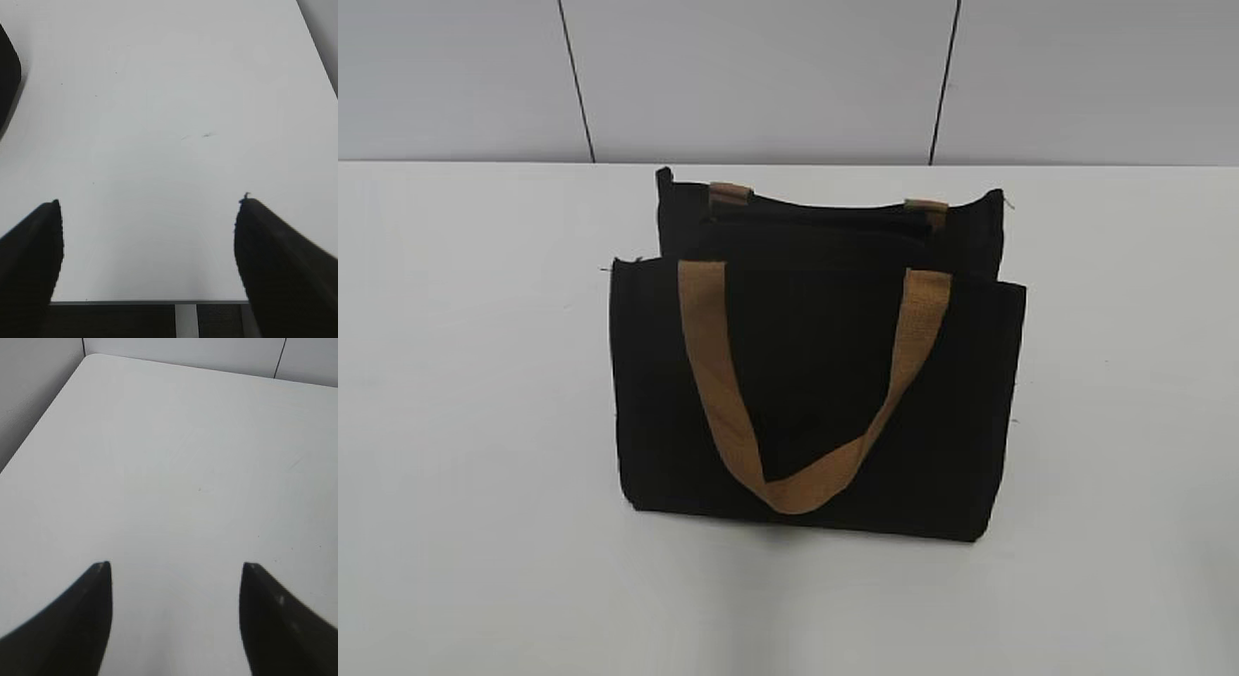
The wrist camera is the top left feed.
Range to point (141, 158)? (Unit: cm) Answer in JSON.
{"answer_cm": 36.6}
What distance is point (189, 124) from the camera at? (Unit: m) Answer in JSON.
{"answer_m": 0.395}
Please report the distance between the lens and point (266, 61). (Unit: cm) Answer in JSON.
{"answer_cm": 45.7}
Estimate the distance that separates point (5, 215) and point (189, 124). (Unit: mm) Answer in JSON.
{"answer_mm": 214}
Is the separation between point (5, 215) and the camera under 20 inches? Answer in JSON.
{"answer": true}
